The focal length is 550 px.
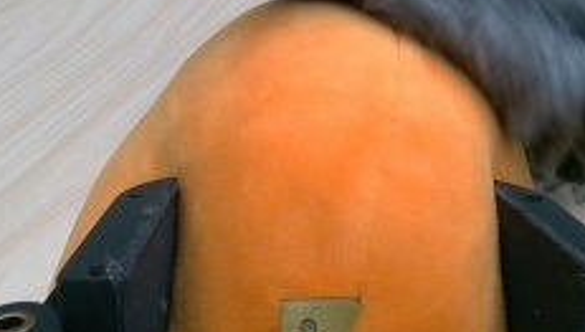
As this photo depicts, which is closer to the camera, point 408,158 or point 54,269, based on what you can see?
point 408,158

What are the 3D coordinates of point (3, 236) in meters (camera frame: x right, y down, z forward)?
(-0.114, 0.028, 0.213)

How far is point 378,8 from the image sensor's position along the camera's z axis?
11.3cm

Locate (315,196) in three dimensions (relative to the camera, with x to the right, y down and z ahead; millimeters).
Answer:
(3, 5, 82)

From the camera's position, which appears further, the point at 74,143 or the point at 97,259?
the point at 74,143

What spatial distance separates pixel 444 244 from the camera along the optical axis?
0.268 ft

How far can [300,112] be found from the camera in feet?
0.280

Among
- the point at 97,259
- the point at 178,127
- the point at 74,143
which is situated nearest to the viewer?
the point at 97,259

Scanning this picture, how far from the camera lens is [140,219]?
0.081 meters

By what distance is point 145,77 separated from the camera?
0.289 m

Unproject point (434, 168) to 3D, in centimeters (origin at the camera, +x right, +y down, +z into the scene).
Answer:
(2.1, 0.0, 8.4)

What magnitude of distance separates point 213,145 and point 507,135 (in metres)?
0.057

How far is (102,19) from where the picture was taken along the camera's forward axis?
329 mm

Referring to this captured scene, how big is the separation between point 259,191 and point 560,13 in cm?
7.6

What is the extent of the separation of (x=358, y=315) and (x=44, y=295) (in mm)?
154

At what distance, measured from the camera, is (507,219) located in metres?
0.088

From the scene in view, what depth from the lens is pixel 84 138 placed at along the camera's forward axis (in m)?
0.255

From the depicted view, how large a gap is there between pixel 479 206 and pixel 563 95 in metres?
0.041

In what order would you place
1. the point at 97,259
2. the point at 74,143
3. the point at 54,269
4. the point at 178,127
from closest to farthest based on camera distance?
the point at 97,259, the point at 178,127, the point at 54,269, the point at 74,143

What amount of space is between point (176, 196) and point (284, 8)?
3.9 cm

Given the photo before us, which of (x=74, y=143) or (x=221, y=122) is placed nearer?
(x=221, y=122)

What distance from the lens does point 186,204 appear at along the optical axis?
91 mm

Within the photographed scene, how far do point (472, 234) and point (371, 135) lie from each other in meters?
0.022
